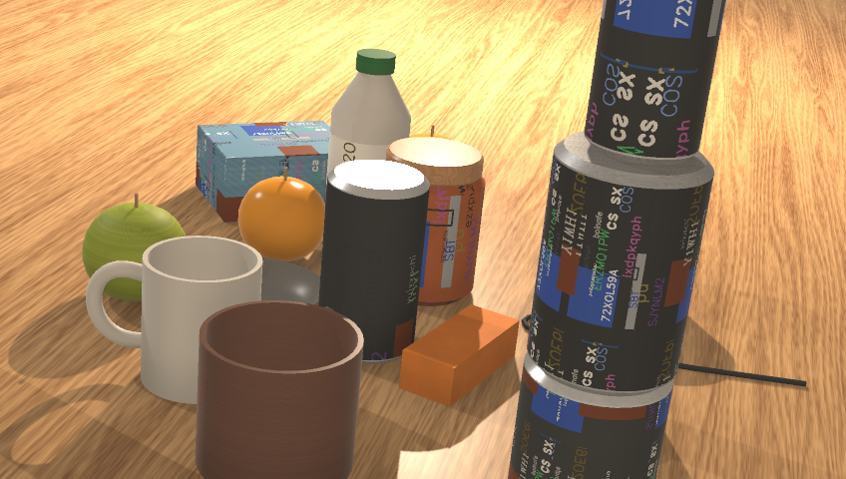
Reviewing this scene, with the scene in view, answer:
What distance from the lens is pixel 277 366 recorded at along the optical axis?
76.3 centimetres

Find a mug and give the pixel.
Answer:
(277, 404)

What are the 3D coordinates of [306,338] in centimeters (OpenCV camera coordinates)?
(-6.7, 5.7, 75.5)

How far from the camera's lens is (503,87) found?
5.065 ft

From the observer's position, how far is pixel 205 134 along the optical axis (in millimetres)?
1096

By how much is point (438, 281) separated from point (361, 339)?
0.229 m

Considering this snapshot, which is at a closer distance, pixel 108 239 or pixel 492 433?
pixel 492 433

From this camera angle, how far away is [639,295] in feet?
1.928

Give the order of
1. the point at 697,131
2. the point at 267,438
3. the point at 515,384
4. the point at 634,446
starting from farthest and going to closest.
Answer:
the point at 515,384
the point at 267,438
the point at 634,446
the point at 697,131

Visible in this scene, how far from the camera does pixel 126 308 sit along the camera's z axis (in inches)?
35.37

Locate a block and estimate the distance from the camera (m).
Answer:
(458,354), 0.821 m

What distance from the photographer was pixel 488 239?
1084 mm

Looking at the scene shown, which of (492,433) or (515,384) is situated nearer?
(492,433)

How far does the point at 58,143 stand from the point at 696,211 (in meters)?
0.777

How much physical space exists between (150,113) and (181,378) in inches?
23.33

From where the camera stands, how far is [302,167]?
1072 mm

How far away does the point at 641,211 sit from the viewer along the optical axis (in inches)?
22.53

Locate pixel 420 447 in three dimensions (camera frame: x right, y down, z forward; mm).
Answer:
(-1, 122, 765)

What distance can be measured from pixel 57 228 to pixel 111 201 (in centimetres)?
7.3
